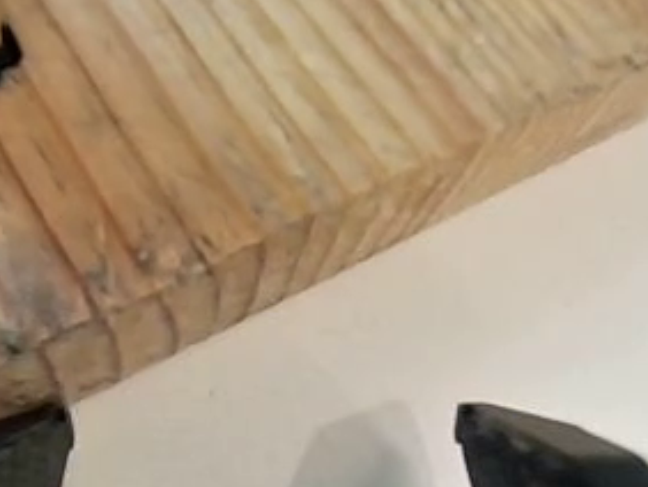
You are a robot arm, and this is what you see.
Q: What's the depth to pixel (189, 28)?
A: 11.4 centimetres.
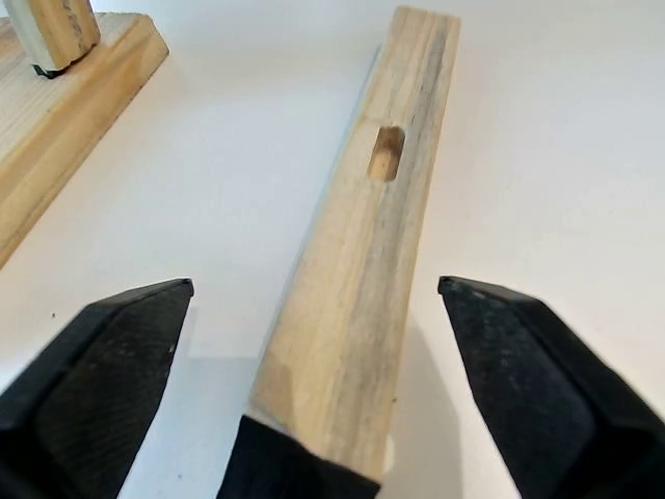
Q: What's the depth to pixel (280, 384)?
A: 9.1 centimetres.
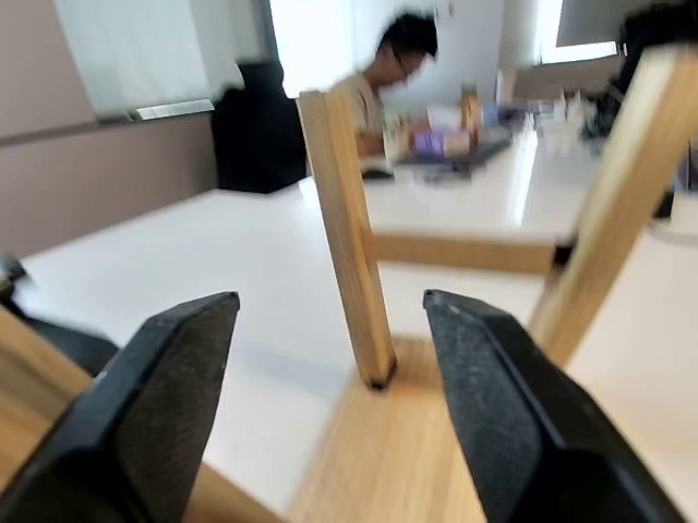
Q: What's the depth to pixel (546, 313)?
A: 15.8 centimetres.
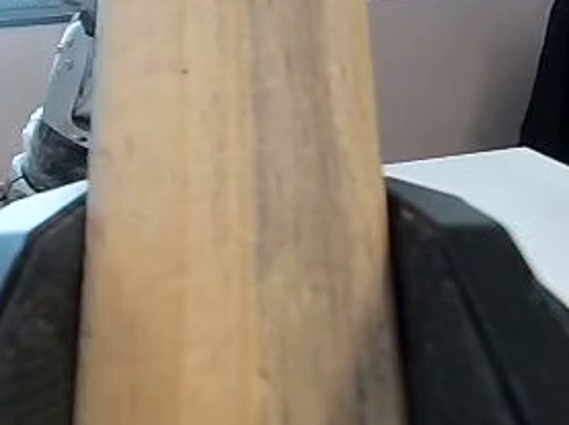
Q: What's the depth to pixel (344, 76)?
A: 8.7 centimetres.
